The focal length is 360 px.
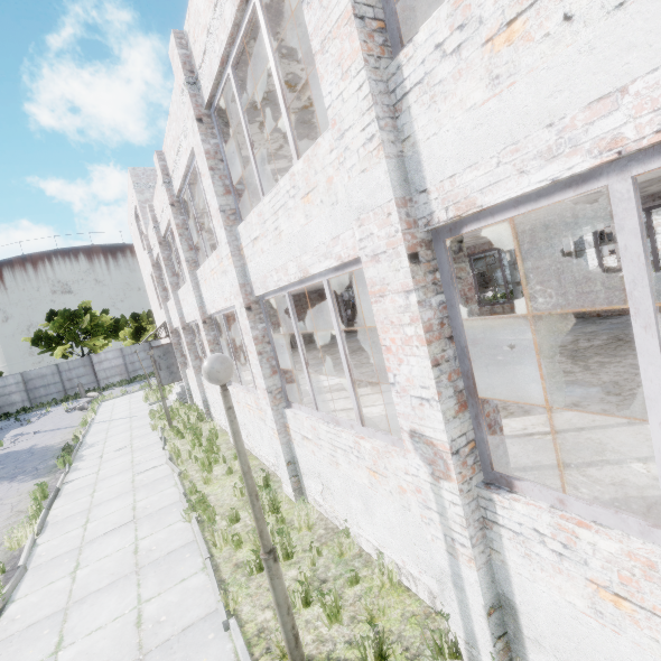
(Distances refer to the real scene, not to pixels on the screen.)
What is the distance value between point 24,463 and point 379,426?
16.7m

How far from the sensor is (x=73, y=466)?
13112 millimetres

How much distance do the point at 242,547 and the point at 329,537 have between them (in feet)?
5.09

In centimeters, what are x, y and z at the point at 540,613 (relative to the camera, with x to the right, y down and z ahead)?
(166, 224, 286)

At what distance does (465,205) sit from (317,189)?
2.00 m

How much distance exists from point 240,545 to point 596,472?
5.33 meters

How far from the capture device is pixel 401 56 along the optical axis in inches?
103

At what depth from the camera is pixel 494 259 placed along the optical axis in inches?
1368

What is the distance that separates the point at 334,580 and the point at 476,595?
96.0 inches

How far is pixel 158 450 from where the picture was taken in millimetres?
12510

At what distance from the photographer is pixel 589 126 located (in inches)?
70.2

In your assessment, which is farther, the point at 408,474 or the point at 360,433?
the point at 360,433

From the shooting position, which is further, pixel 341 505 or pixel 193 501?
pixel 193 501

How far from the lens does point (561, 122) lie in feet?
6.17

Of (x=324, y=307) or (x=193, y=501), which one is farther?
(x=324, y=307)

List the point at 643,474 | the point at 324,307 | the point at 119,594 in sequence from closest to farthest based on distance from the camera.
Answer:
the point at 643,474
the point at 119,594
the point at 324,307

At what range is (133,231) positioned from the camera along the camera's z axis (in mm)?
23813

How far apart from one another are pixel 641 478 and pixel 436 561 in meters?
2.29

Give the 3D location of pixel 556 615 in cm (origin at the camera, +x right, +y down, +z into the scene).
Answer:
(171, 216, 273)

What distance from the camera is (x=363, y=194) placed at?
307 centimetres

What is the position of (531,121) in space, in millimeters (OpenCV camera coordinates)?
(1137, -1182, 2002)

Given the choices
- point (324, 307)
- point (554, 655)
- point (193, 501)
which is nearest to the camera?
point (554, 655)

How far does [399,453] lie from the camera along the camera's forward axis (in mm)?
4012
